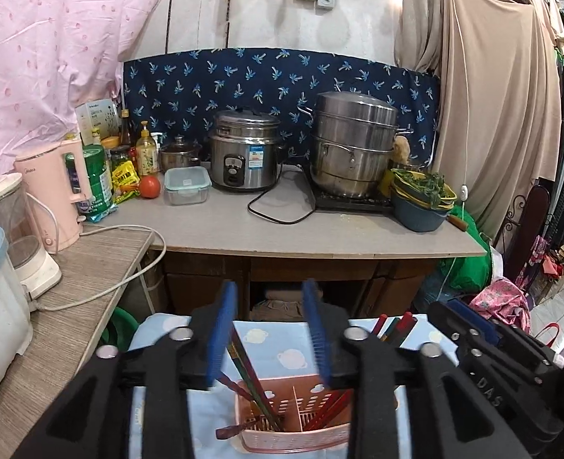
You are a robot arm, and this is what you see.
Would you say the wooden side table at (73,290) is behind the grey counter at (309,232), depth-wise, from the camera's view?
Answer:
No.
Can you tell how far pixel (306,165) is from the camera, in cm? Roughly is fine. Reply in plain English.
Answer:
From where the picture was taken, pixel (306,165) is about 107 cm away.
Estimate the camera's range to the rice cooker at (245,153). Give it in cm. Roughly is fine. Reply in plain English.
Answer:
The rice cooker at (245,153) appears at a camera distance of 78 cm.
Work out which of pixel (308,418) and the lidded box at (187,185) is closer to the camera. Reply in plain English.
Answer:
Of the two, pixel (308,418) and the lidded box at (187,185), the one nearest the camera is pixel (308,418).
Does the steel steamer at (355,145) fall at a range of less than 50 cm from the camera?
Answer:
No.
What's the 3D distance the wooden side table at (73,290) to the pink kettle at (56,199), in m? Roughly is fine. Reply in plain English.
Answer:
Going straight from the wooden side table at (73,290) to the pink kettle at (56,199) covers 0.22 m.
